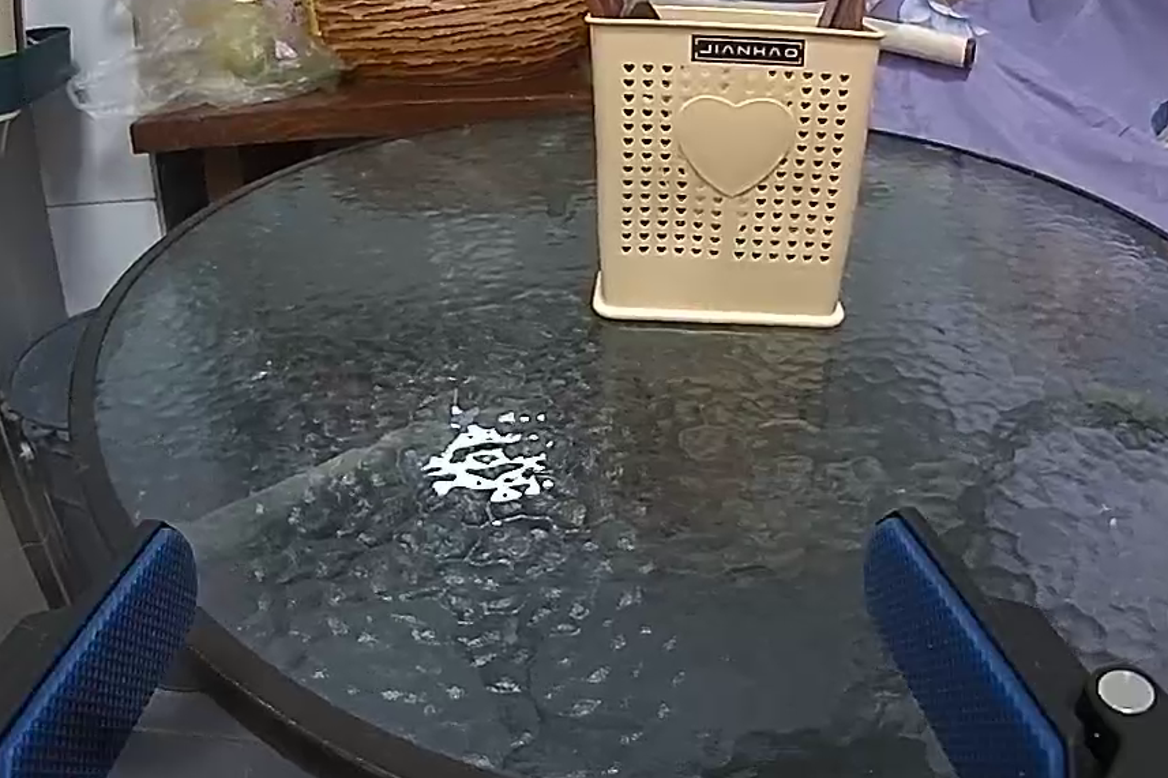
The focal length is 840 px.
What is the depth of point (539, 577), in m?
0.273
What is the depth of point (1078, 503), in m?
0.284
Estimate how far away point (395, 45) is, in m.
0.951
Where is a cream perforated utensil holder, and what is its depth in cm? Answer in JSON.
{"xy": [731, 170], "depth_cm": 39.5}
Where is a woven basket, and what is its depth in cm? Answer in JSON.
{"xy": [451, 18], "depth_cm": 92.1}
